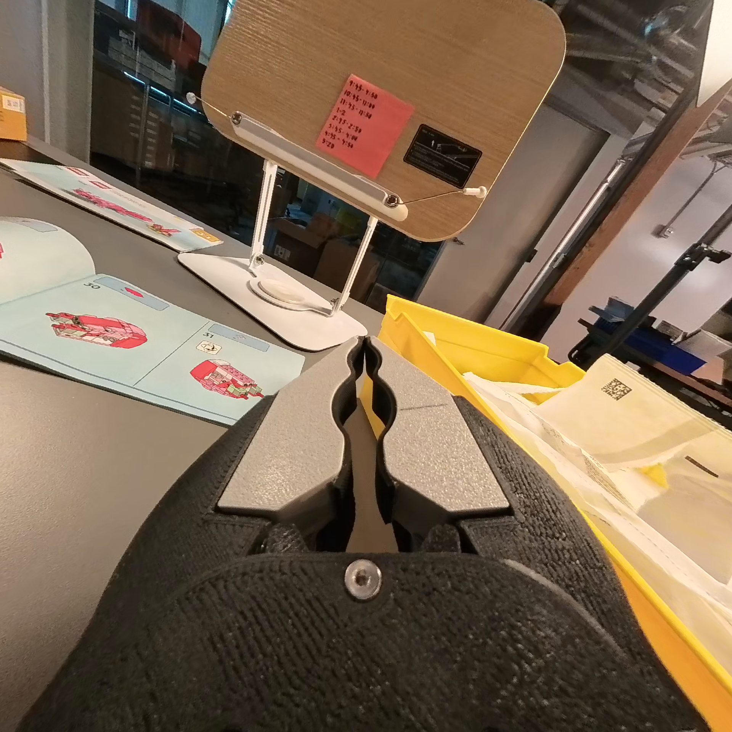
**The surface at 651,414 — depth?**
Roughly 18.0 centimetres from the viewpoint.

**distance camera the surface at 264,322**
Maybe 33.1 centimetres.

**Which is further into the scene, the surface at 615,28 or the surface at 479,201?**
Farther: the surface at 615,28

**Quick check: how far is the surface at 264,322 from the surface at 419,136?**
Approximately 25.1 centimetres.

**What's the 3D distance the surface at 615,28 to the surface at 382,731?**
roughly 388.1 centimetres

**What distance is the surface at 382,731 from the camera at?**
Approximately 3.7 centimetres.

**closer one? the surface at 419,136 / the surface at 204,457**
The surface at 204,457.

